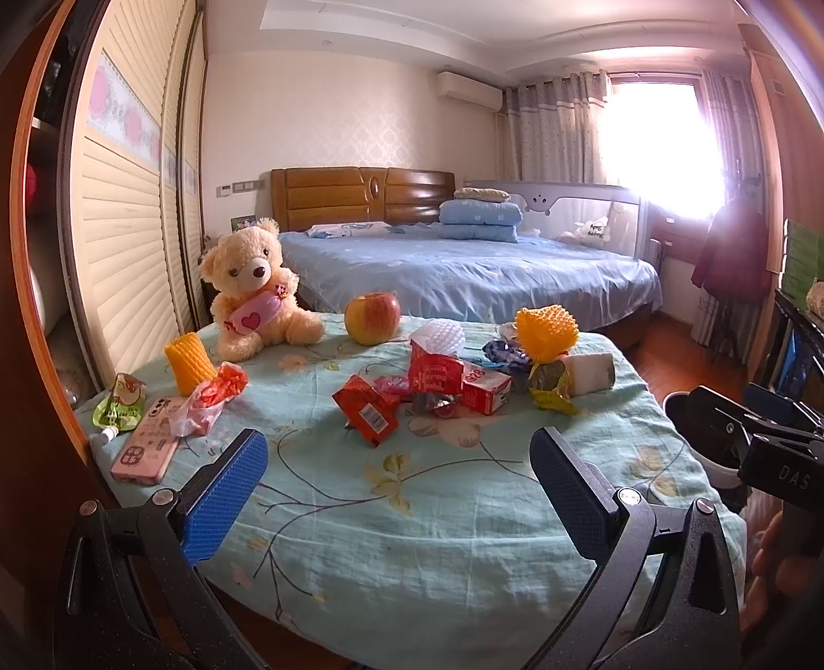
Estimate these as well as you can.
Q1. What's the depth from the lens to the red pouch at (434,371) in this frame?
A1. about 32.7 cm

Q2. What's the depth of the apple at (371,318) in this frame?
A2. about 48.9 cm

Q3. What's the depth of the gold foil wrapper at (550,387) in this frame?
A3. about 32.3 cm

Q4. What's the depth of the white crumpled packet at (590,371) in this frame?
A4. about 34.9 cm

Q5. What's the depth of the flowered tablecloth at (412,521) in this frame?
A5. about 21.6 cm

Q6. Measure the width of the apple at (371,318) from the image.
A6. about 9.0 cm

